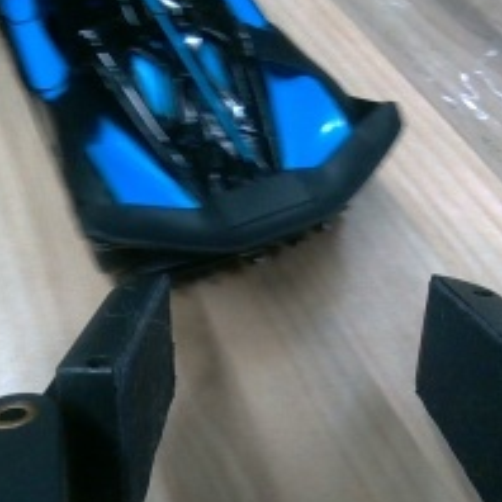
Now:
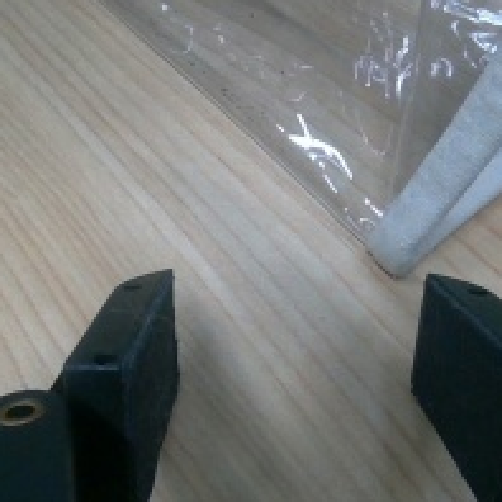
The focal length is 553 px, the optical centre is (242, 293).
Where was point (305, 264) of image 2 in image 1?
out of view
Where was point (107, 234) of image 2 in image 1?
[382, 268]
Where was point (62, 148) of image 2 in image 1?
hidden
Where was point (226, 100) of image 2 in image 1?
[488, 150]
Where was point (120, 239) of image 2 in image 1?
[395, 276]
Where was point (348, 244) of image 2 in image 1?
out of view
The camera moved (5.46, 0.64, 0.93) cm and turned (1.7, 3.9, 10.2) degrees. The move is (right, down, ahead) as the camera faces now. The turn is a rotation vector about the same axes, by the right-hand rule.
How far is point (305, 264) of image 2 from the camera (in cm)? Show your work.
In image 1: out of view, so can't triangulate
Depth ≈ 12.3 cm
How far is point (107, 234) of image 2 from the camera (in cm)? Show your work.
In image 1: (382, 268)
Lens distortion: small
With the camera's turn undone = (382, 268) rotated by (-1.7, -3.9, -10.2) degrees = (338, 264)
Disparity in x = 338 - 107 = 231 px
Pixels from centre = 338 - 242 = 96 px
Depth = (focal length * move right - pixels from centre * move ahead) / disparity = (553 * 5.46 - 96 * 0.93) / 231 = (3019.38 - 89.28) / 231 = 2930.1 / 231 = 12.7 cm
